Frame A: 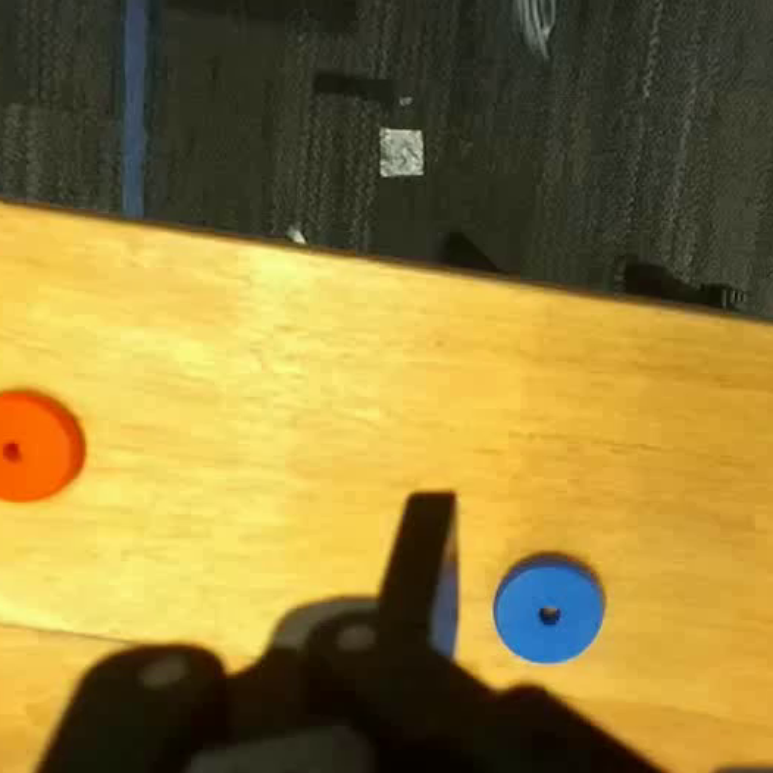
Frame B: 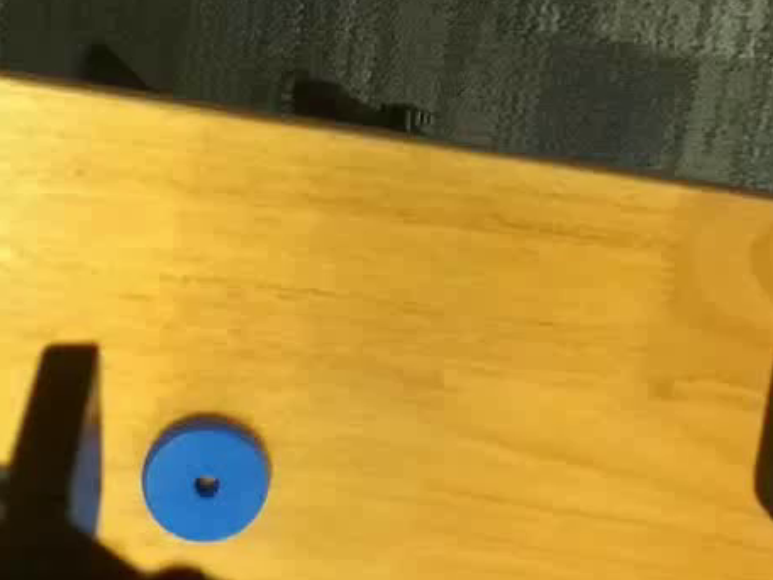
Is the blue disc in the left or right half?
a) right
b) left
b
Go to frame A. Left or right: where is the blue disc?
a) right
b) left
a
